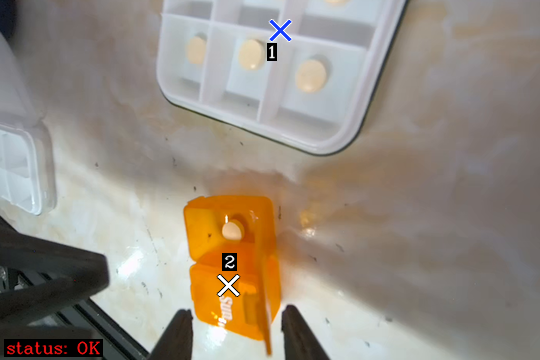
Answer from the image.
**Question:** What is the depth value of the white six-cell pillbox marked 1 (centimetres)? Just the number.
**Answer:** 9.1

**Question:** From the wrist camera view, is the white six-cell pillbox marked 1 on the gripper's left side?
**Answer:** no

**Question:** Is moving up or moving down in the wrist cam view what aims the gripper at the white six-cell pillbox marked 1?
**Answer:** up

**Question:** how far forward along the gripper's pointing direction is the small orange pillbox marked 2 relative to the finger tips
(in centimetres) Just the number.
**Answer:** 2.2

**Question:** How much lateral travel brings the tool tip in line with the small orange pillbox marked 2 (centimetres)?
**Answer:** 0.6 to the left

